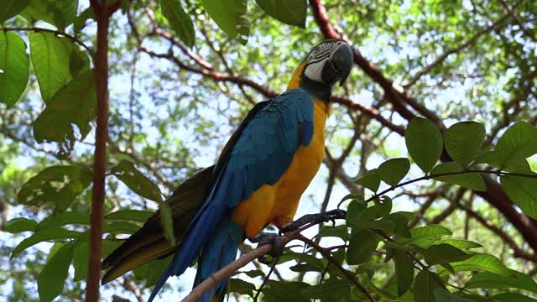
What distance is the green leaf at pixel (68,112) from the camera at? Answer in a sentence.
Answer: The green leaf at pixel (68,112) sits about 1.27 m away.
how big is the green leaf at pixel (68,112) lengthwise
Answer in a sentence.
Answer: It's 0.11 m long.
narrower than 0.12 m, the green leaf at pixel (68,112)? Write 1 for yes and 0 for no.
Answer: 1
